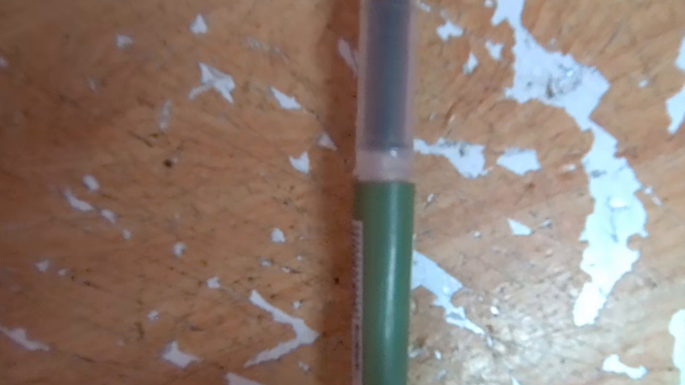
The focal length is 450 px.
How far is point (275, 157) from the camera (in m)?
0.093
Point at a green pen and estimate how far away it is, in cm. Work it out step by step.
Position in the image: (377, 273)
Edges: (354, 250), (411, 251)
Size in the image = sqrt((411 - 354)**2 + (251 - 250)**2) = 57 px
Real size ~ 1.1 cm
Distance from the camera = focal length * real size / size in the image = 450 * 1.1 / 57 = 8.7 cm
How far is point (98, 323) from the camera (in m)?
0.093
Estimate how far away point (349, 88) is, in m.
0.093
